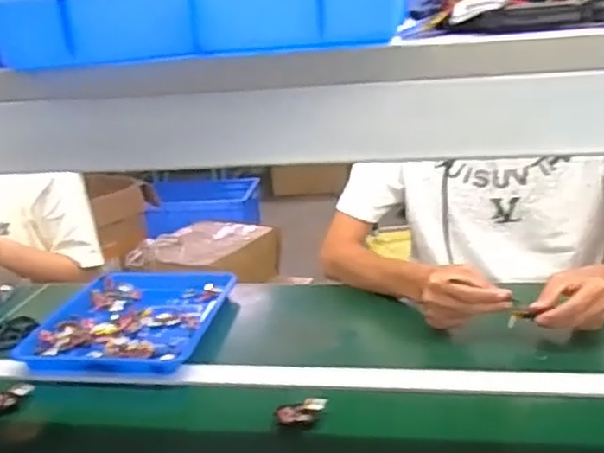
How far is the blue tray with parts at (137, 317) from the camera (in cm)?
105.8
